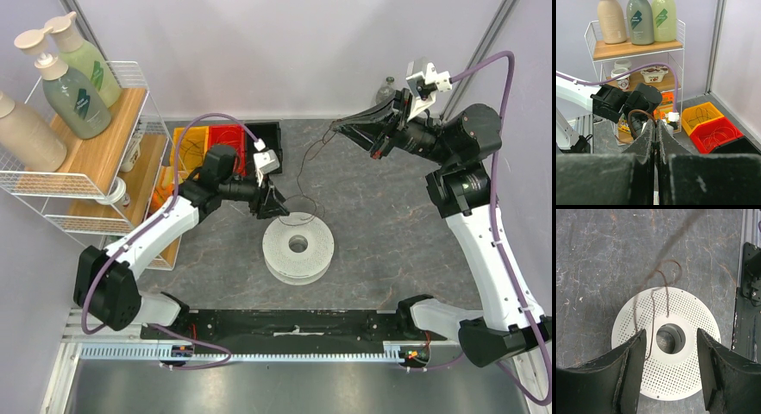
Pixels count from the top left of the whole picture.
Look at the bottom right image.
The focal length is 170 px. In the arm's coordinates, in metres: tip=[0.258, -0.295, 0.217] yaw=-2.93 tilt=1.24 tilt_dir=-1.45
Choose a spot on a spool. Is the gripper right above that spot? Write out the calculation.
Spool: at (675, 379)
Spot straight below the gripper: (649, 352)
Error right in the image ≈ 0.043 m
Error up in the image ≈ -0.042 m
Image right, in the arm's axes = (cos(yaw), sin(yaw)) = (cos(-2.93), sin(-2.93)) = (-0.978, -0.210)
Image up, in the arm's axes = (-sin(yaw), cos(yaw)) = (0.210, -0.978)
Move = error right × image right + error up × image up = 0.043 × (-0.978, -0.210) + (-0.042) × (0.210, -0.978) = (-0.051, 0.032) m
New position = tip + move = (0.258, -0.295) + (-0.051, 0.032) = (0.207, -0.263) m
Distance to move = √((-0.051)² + 0.032²) = 0.060 m
Lined up (within 0.02 m)? 0.060 ≥ 0.02, so no
